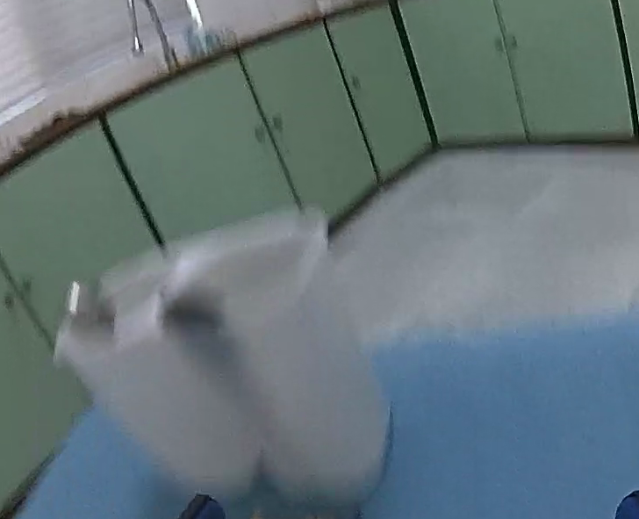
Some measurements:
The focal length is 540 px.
Looking through the camera, pixel (166, 50) is about 1.96 meters away.
Looking through the camera, pixel (63, 255) is about 1.35 meters away.
Looking through the camera, pixel (600, 413) is about 0.24 meters away.
Looking through the camera, pixel (50, 212) is about 1.32 meters away.
Looking through the camera, pixel (266, 7) is about 2.39 meters away.
